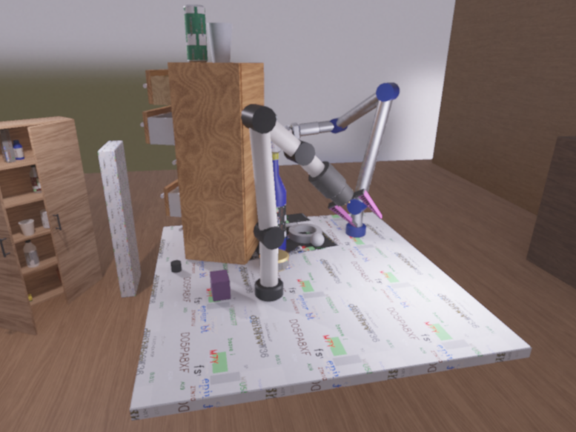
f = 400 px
Between the ball at (316, 239) and the cup at (220, 41), the one that comes first in depth is the cup.
The distance from the can at (196, 32) to the ball at (316, 239) is 0.67m.
From the viewpoint of this photo, the can at (196, 32) is 0.99m away.
The estimated distance from the surface at (233, 224) to the cup at (220, 41) is 0.49m.
Measured from the camera, the surface at (362, 205) is 1.28m away.
distance from the surface at (368, 216) to the surface at (362, 205) is roughly 0.24m
Straight-line distance, the surface at (210, 141) to the surface at (25, 336): 1.92m.
The real-world distance between the surface at (122, 375) and the surface at (121, 177) is approximately 1.13m.
